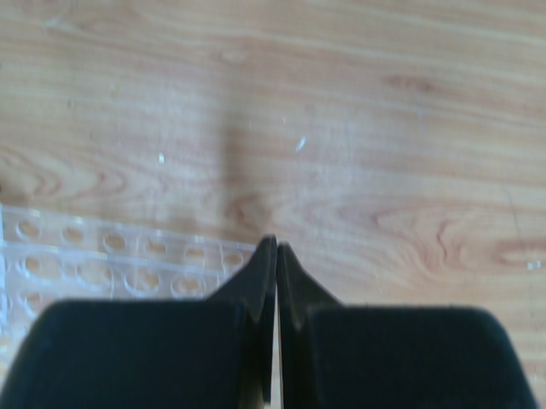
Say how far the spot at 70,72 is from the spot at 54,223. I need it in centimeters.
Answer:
7.1 cm
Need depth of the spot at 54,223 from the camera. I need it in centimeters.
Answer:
15.8 cm
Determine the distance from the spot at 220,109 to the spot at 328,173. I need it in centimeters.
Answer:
5.9 cm
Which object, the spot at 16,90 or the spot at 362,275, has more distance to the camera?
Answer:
the spot at 362,275
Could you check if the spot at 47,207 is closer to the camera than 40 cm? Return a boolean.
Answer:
true
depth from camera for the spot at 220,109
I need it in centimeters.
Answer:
14.6 cm
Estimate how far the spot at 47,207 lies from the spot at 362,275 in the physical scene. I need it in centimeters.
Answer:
16.4 cm
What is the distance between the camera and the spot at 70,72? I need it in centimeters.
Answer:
13.4 cm
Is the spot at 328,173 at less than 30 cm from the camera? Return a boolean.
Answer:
true
